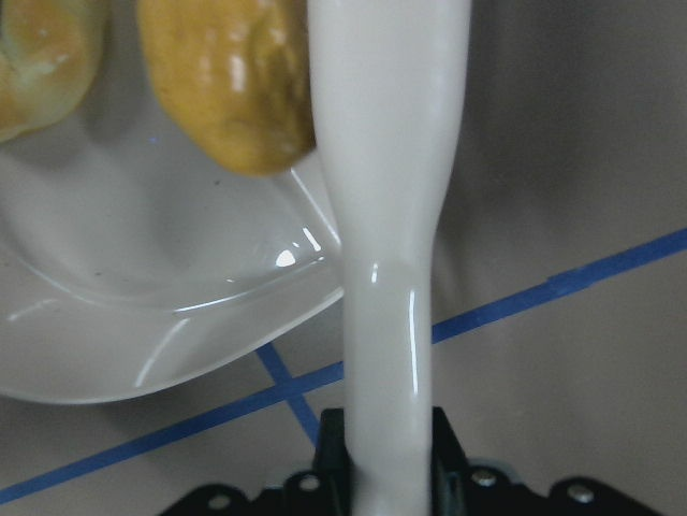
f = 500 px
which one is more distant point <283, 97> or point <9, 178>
point <9, 178>
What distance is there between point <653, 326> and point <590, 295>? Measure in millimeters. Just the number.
34
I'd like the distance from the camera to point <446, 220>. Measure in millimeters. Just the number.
216
